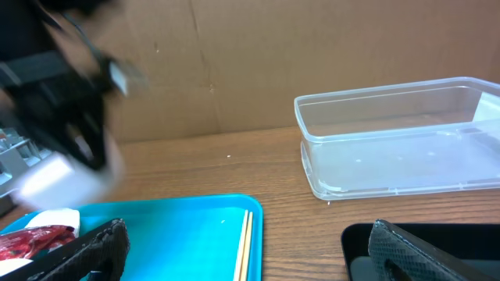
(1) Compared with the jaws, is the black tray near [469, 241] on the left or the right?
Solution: Right
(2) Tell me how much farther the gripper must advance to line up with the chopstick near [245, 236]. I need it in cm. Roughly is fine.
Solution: About 17 centimeters
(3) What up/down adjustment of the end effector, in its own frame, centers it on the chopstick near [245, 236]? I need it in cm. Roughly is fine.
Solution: Down: 18 centimeters
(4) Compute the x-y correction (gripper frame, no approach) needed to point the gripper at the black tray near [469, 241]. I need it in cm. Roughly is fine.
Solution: Right: 22 centimeters; down: 12 centimeters
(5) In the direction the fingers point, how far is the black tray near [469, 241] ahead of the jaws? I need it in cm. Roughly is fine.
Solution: About 11 centimeters
